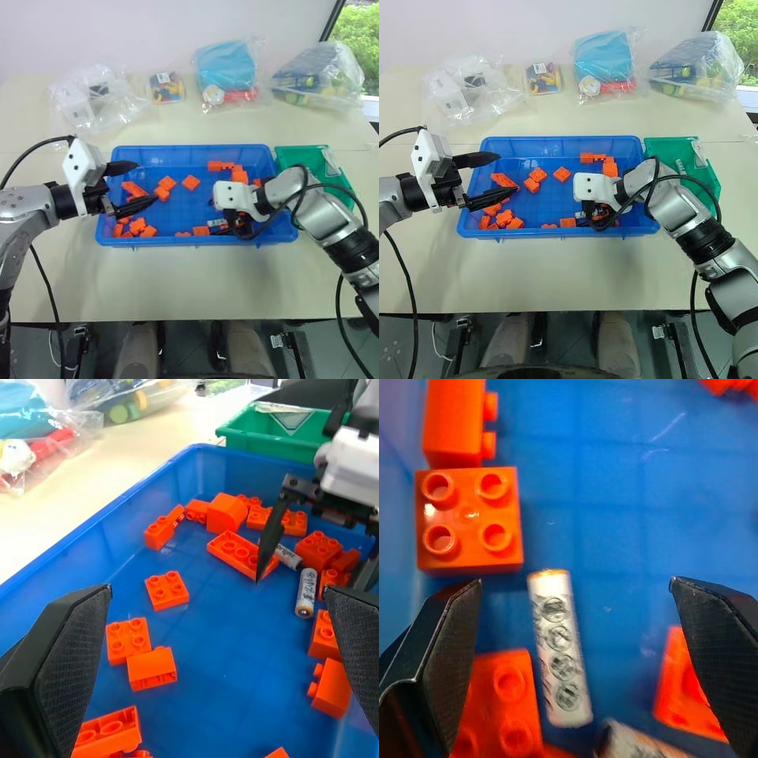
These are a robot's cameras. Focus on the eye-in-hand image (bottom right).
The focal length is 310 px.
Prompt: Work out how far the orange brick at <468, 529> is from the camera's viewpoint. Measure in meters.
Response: It's about 0.094 m away.

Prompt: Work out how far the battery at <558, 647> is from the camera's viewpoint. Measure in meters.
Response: It's about 0.099 m away.

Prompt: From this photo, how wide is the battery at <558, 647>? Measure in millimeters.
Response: I'd put it at 13 mm.

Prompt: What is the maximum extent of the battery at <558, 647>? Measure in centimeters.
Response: It's 5.0 cm long.

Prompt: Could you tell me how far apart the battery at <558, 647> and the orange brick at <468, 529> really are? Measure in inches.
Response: I'd say 1.8 in.

